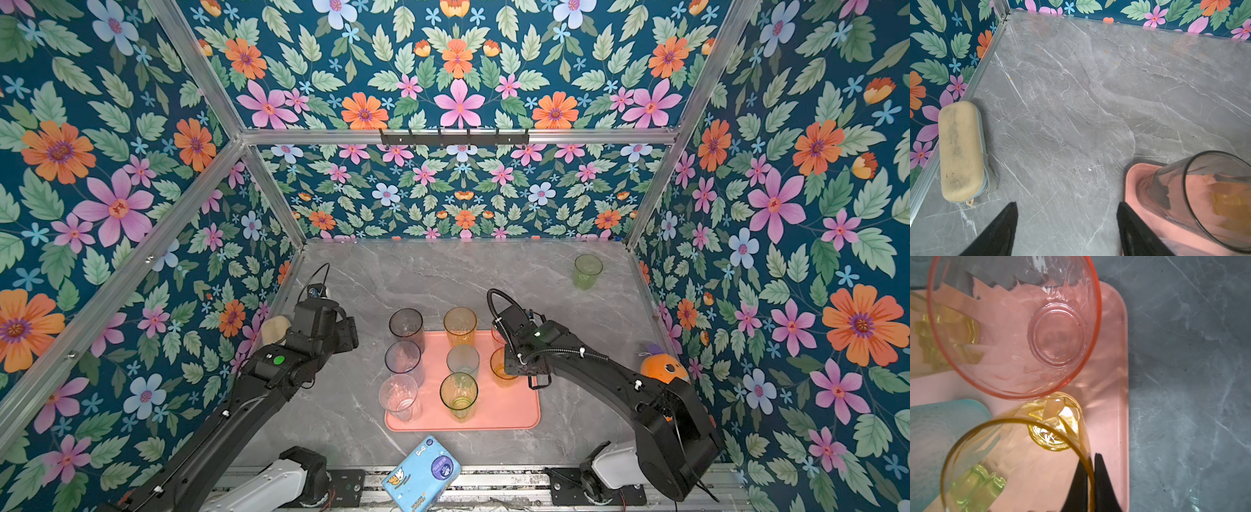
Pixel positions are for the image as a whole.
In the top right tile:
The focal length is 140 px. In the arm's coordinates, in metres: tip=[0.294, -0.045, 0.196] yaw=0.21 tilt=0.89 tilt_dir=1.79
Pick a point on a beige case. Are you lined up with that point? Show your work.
Beige case: at (960, 152)
Spot straight below the gripper: (1067, 203)
Offset right in the picture: about -0.188 m
Offset up in the picture: about 0.078 m
Picture right, in the arm's axes = (cos(yaw), sin(yaw)) = (cos(0.21), sin(0.21)) = (0.978, 0.208)
Picture up, in the arm's axes = (-sin(yaw), cos(yaw)) = (-0.208, 0.978)
Move = offset right * picture right + offset up * picture up = -0.188 * (0.978, 0.208) + 0.078 * (-0.208, 0.978) = (-0.200, 0.037) m
Goal = tip + move = (0.294, -0.045) + (-0.200, 0.037) = (0.094, -0.008) m
Length of the move = sqrt((-0.200)^2 + 0.037^2) = 0.203 m
Lined up (within 0.02 m)? 0.203 >= 0.02, so no
